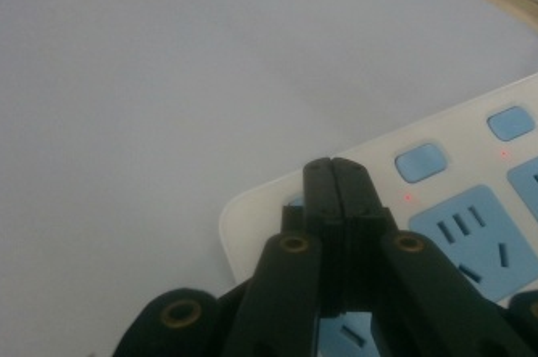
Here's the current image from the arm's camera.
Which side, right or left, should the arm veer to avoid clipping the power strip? Left
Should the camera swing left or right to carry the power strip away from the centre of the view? Left
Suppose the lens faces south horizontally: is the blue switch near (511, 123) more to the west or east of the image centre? West
